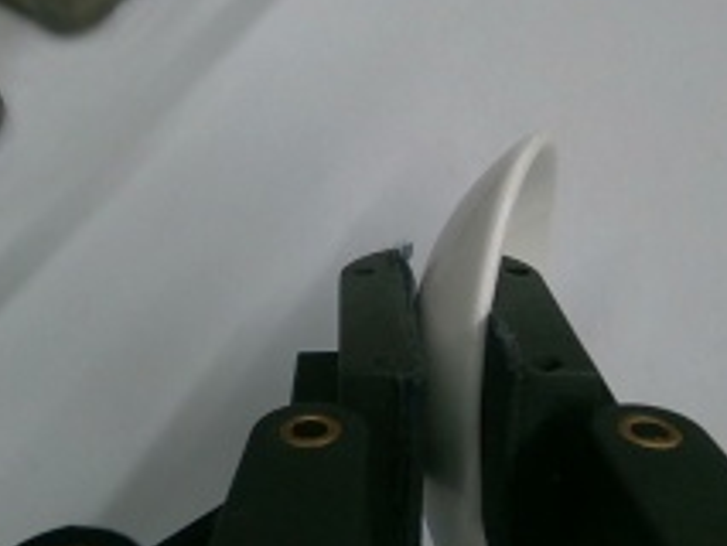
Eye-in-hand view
Prompt: Which of these two is further from the camera: the surface at [650, 496], the surface at [141, 366]?
Response: the surface at [141, 366]

Prompt: Estimate the true distance between the surface at [141, 489] and the surface at [650, 496]. No need to be exact.
Response: 0.10 metres

Prompt: is the surface at [220, 223] behind the surface at [141, 489] depth-wise
(yes/no)
Response: yes

Prompt: distance from camera to the surface at [59, 431]? No need to be exact.
Response: 0.14 metres

